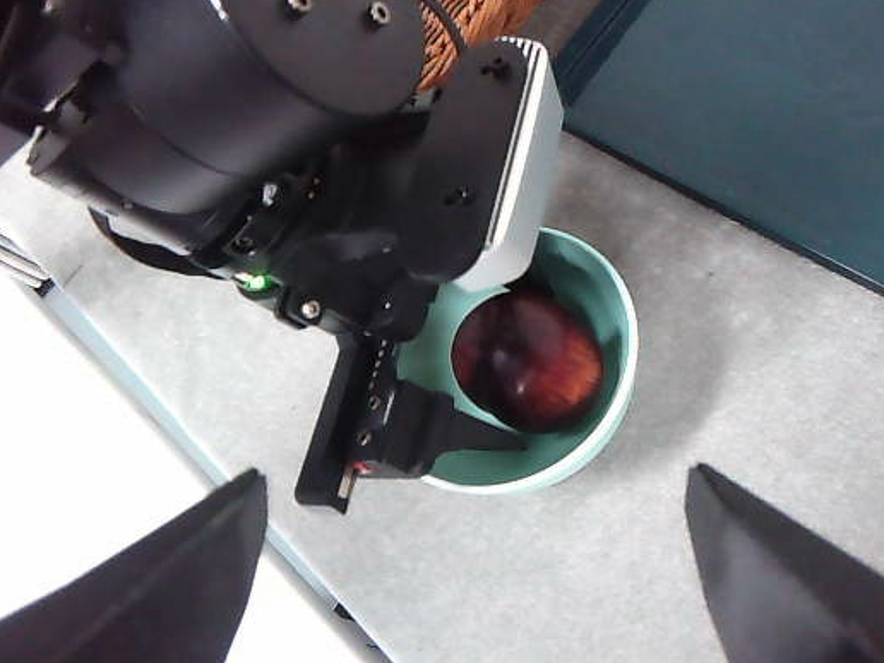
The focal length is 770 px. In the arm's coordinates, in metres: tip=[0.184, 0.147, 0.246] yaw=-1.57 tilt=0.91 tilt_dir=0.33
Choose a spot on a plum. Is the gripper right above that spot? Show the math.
Plum: at (528, 360)
Spot straight below the gripper: (687, 619)
Gap right in the picture ≈ -0.041 m
Gap up in the picture ≈ 0.090 m
Picture right, in the arm's axes = (cos(yaw), sin(yaw)) = (cos(-1.57), sin(-1.57)) = (0.001, -1.000)
Picture up, in the arm's axes = (-sin(yaw), cos(yaw)) = (1.000, 0.001)
Move = gap right · picture right + gap up · picture up = -0.041 · (0.001, -1.000) + 0.090 · (1.000, 0.001) = (0.090, 0.041) m
Goal = tip + move = (0.184, 0.147) + (0.090, 0.041) = (0.274, 0.188) m
Length of the move = √(0.090² + 0.041²) = 0.099 m
Lined up (within 0.02 m)? 0.099 ≥ 0.02, so no
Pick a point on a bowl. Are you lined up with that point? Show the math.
Bowl: at (615, 360)
Spot straight below the gripper: (687, 619)
Gap right in the picture ≈ -0.011 m
Gap up in the picture ≈ 0.095 m
Picture right, in the arm's axes = (cos(yaw), sin(yaw)) = (cos(-1.57), sin(-1.57)) = (0.001, -1.000)
Picture up, in the arm's axes = (-sin(yaw), cos(yaw)) = (1.000, 0.001)
Move = gap right · picture right + gap up · picture up = -0.011 · (0.001, -1.000) + 0.095 · (1.000, 0.001) = (0.095, 0.011) m
Goal = tip + move = (0.184, 0.147) + (0.095, 0.011) = (0.279, 0.158) m
Length of the move = √(0.095² + 0.011²) = 0.096 m
Lined up (within 0.02 m)? 0.096 ≥ 0.02, so no
